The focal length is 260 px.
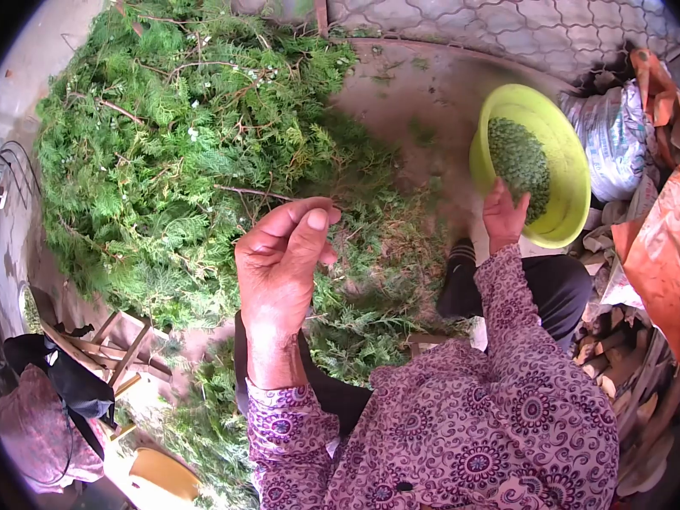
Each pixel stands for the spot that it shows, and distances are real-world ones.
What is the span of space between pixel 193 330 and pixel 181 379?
202 mm

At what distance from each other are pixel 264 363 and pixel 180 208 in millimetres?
515

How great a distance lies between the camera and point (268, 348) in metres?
0.186

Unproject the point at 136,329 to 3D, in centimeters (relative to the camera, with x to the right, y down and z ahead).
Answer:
(-72.1, 26.0, 68.2)

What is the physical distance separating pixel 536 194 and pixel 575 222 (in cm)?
16.7

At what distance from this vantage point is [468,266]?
2.017ft

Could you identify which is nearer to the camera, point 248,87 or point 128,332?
point 248,87

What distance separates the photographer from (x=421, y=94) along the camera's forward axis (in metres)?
0.656

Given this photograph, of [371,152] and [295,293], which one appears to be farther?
[371,152]

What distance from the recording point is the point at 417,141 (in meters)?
0.672

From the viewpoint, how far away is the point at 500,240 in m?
0.413

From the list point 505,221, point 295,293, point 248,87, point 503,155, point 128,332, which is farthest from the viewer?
point 128,332

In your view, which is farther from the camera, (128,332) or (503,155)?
(128,332)

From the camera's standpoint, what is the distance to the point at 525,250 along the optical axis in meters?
0.712

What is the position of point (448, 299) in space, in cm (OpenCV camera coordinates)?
(28.6, 11.8, 64.0)

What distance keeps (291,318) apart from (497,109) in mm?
807

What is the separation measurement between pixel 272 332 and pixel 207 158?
1.638 ft

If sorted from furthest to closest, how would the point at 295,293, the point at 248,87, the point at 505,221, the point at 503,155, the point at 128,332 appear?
the point at 128,332, the point at 503,155, the point at 248,87, the point at 505,221, the point at 295,293

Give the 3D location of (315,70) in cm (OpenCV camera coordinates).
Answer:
(-7.6, -51.6, 60.0)

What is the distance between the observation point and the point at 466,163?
0.674 metres

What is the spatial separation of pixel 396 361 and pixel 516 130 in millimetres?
803

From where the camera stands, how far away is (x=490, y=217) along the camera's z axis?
429 mm

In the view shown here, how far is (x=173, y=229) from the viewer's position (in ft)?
1.666
